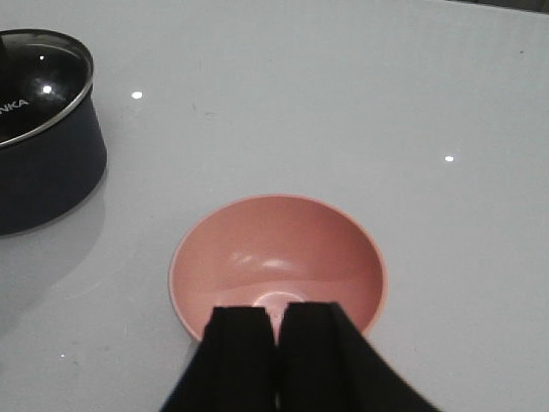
Say the depth of point (421, 259). Give it in inches. Just the number.
Answer:
16
Say the depth of point (42, 263). Give it in inches. Just the number.
Answer:
16
Say the depth of point (456, 99). Give it in inches. Just the number.
Answer:
22
Say the depth of point (189, 180). Give it in inches. Just the number.
Answer:
18
Say the depth of point (189, 193). Give it in inches. Just the number.
Answer:
18
